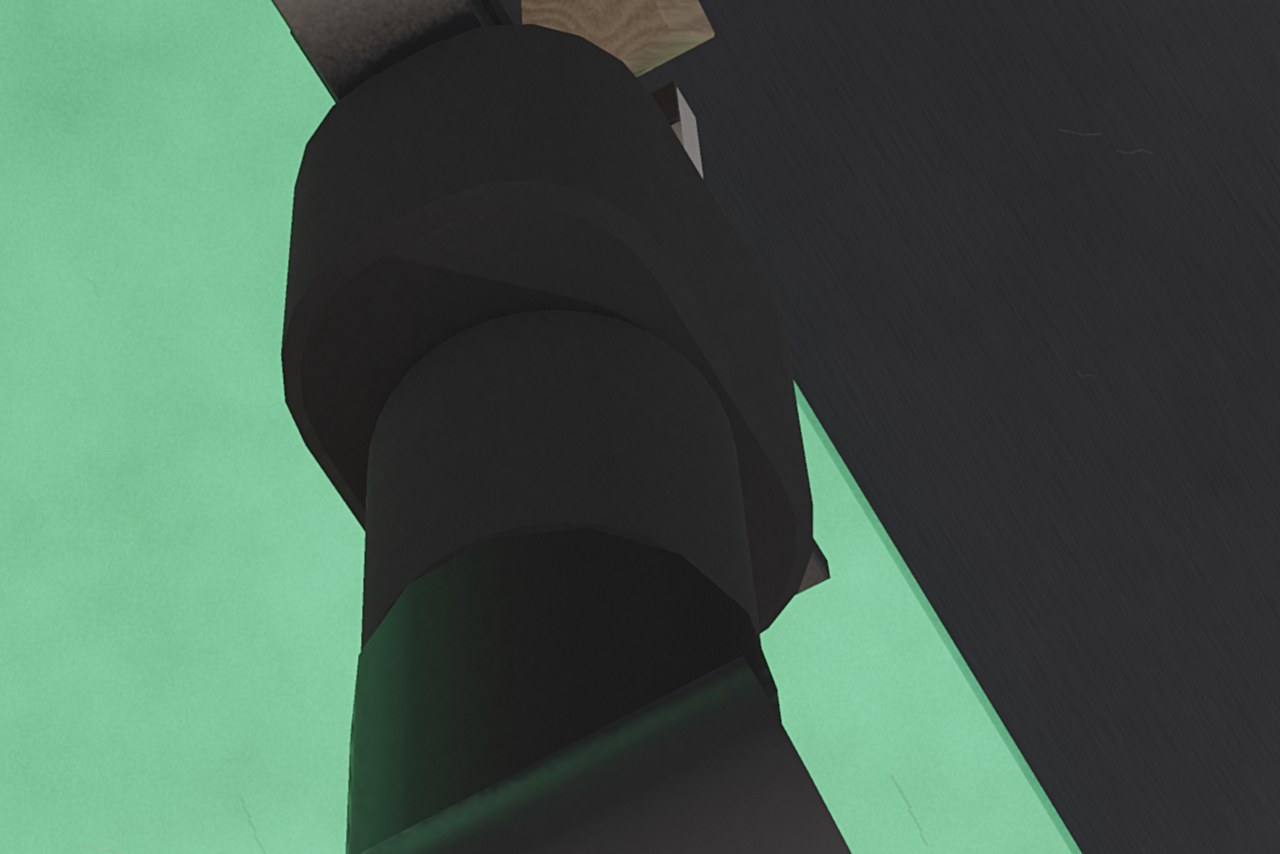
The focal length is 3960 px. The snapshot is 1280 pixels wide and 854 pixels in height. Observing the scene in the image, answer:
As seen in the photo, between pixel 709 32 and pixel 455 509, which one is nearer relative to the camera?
pixel 455 509

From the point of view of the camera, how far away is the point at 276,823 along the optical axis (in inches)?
33.92

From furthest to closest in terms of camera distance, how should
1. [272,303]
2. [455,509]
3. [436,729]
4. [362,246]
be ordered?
[272,303], [362,246], [455,509], [436,729]

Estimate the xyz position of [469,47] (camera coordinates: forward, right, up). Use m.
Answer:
(0.519, -0.022, 0.050)

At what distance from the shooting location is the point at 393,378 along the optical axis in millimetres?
491

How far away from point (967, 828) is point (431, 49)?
37.7cm

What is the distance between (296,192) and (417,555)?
96 mm

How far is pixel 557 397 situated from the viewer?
0.464 metres

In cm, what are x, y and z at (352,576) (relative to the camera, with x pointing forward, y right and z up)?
(86.5, -6.3, -3.3)

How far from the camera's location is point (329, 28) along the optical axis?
1.724 feet

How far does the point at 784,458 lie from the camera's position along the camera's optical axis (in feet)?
1.643

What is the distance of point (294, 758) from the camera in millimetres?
862

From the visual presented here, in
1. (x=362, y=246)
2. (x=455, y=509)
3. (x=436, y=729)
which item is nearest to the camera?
(x=436, y=729)

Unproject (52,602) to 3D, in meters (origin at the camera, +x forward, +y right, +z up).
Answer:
(0.865, -0.128, -0.038)

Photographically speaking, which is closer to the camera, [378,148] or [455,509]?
[455,509]

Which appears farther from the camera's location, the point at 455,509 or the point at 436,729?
the point at 455,509

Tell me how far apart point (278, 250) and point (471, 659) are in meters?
0.461

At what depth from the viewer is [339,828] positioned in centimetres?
86.1

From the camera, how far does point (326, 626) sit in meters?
0.864

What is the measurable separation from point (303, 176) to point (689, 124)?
0.130 m

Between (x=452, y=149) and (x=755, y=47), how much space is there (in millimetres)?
1228

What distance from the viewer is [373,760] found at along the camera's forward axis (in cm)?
41.8

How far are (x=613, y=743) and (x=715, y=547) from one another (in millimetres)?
72
